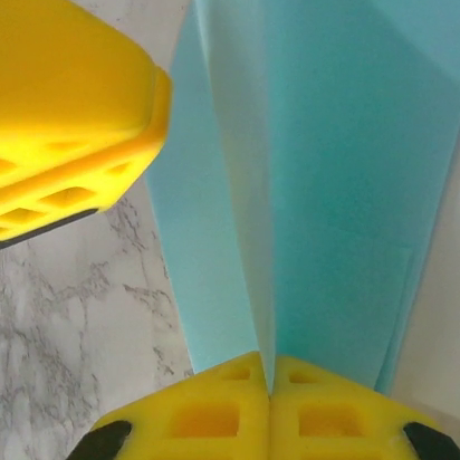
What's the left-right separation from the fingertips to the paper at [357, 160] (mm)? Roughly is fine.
Right: 19 mm

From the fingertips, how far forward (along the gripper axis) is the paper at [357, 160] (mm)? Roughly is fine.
21 mm

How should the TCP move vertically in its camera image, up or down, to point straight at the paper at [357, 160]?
Up

